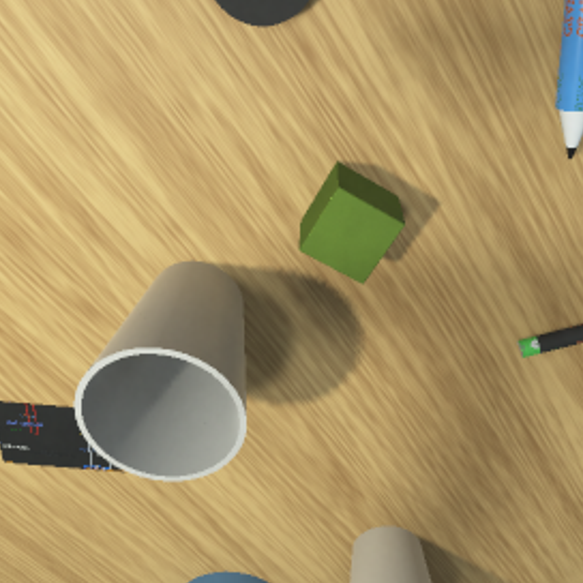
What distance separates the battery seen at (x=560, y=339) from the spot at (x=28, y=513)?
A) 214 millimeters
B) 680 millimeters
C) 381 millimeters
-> C) 381 millimeters
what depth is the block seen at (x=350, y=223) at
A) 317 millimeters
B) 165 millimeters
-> A) 317 millimeters
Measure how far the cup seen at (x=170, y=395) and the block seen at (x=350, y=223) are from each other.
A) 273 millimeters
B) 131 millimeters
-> B) 131 millimeters
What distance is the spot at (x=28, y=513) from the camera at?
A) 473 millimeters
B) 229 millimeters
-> A) 473 millimeters
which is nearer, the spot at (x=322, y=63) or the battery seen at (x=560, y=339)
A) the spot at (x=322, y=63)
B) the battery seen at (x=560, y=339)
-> A) the spot at (x=322, y=63)
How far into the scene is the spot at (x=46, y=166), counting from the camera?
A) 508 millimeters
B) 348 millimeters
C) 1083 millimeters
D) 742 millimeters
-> B) 348 millimeters
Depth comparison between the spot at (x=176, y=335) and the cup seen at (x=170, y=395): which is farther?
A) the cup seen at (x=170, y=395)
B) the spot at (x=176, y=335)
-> A) the cup seen at (x=170, y=395)
